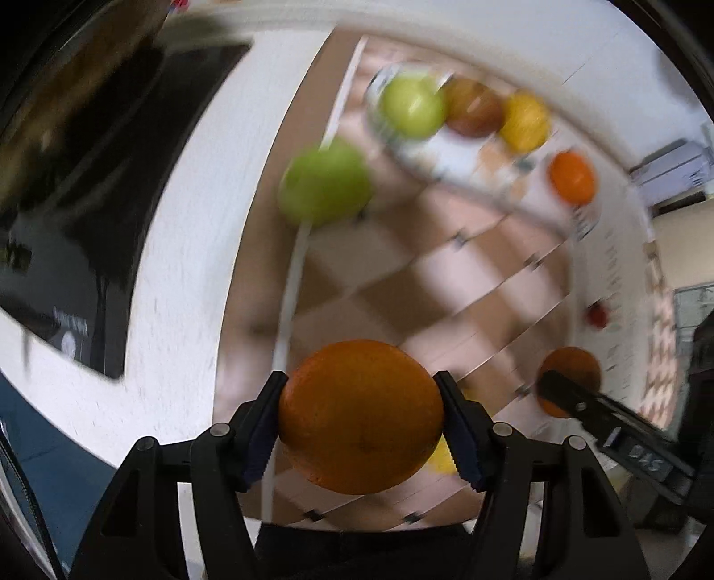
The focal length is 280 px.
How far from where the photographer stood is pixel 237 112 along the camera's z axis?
19.1 cm

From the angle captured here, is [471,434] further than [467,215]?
No

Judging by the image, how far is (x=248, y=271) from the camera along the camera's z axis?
176 mm

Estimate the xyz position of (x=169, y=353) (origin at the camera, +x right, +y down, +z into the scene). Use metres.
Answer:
(-0.136, 0.036, 0.161)

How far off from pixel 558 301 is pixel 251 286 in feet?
0.883

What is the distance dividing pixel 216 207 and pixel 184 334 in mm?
97

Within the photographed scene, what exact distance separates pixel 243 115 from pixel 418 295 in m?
0.222

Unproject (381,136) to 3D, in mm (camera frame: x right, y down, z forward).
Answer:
(19, -138, 198)

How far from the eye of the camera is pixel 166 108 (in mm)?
174

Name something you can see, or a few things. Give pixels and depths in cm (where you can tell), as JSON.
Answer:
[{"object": "loose green apple", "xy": [326, 183], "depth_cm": 14.4}, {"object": "black cooktop", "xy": [89, 214]}]

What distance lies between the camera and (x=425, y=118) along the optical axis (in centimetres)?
16.4

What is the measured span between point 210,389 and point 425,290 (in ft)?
0.552

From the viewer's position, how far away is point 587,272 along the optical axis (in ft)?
0.750

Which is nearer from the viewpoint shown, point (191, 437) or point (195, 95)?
point (191, 437)

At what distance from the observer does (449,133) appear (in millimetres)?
206

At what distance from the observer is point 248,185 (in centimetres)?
18.4

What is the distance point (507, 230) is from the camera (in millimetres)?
213
